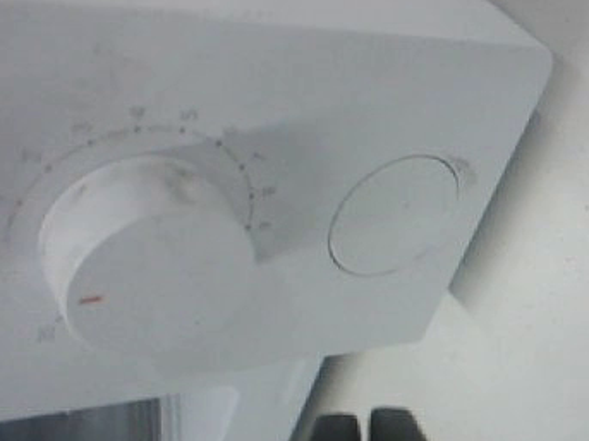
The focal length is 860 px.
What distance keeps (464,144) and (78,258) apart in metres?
0.085

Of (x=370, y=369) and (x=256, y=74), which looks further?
(x=370, y=369)

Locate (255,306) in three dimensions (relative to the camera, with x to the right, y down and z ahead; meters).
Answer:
(-0.009, 0.019, 0.190)

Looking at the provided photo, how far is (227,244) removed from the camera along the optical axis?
155 millimetres

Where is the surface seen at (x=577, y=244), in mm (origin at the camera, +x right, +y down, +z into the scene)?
(70, 6, 208)

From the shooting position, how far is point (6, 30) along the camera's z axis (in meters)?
0.131

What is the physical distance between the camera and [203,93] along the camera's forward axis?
0.150 meters

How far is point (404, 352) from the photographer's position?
26.3cm

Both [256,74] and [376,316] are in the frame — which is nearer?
[256,74]

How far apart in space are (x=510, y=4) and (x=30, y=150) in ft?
0.460

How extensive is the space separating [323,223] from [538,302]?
0.071 metres

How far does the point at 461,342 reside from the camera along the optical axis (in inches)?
9.53

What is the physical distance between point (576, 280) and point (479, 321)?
1.41 inches

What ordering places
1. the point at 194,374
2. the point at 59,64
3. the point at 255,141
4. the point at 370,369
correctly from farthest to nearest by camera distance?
1. the point at 370,369
2. the point at 194,374
3. the point at 255,141
4. the point at 59,64

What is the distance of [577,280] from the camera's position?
8.16 inches

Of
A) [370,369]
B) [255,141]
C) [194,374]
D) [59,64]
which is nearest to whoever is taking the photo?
[59,64]

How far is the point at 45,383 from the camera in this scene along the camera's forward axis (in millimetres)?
182

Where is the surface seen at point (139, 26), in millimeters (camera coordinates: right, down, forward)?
(-24, -30, 139)

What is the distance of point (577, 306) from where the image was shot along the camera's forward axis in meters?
0.207

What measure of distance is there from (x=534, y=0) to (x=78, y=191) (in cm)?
13.4

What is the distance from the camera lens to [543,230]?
0.712 feet

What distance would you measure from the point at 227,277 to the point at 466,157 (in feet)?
0.201

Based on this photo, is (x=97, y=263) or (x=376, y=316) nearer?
(x=97, y=263)
